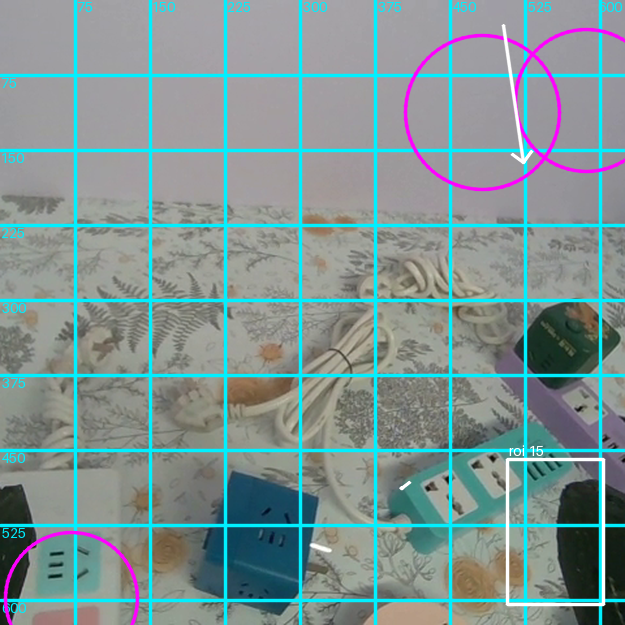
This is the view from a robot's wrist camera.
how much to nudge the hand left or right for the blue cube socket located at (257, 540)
Left 1.7 centimetres
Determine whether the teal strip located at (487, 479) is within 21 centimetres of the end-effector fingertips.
No
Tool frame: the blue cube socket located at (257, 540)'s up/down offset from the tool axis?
Down 19.0 centimetres
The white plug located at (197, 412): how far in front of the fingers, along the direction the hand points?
27.7 centimetres
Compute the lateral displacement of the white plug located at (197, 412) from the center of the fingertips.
Left 6.7 centimetres
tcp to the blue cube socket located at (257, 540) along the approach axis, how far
17.0 centimetres
